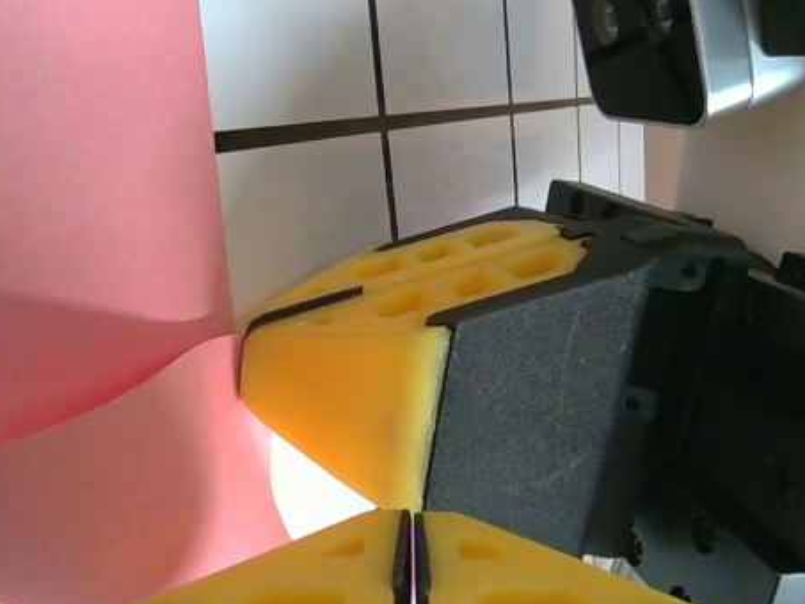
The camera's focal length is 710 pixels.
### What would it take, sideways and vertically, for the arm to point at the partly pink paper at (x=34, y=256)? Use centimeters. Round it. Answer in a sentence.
The alignment correction needed for the partly pink paper at (x=34, y=256) in the gripper frame is 5cm left and 3cm up.

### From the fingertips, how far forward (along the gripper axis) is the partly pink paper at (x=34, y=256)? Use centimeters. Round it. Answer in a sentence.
In the pointing direction, the distance still to close between the jaws and the partly pink paper at (x=34, y=256) is 2cm.

